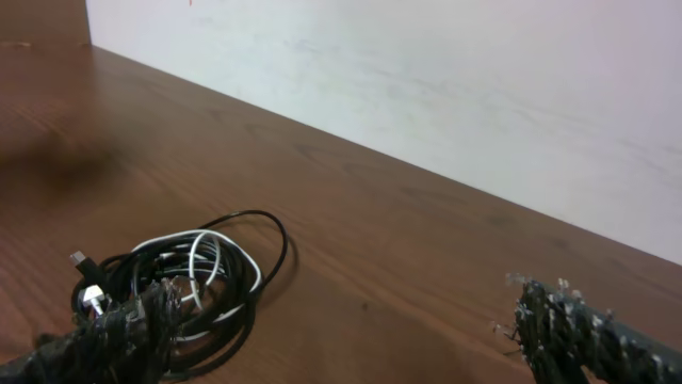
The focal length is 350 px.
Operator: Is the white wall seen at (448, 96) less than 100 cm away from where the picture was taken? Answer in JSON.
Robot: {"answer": true}
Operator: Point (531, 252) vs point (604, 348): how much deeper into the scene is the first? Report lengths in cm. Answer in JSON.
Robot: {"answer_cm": 39.5}
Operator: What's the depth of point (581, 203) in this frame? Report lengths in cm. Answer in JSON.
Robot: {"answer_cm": 53.5}
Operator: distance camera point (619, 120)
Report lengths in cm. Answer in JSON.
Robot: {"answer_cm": 47.5}
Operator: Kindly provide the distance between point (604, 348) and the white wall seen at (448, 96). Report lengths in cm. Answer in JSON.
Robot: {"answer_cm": 54.4}
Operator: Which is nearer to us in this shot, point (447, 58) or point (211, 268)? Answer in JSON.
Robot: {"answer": "point (211, 268)"}
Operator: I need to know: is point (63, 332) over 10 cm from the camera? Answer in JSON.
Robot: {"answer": true}
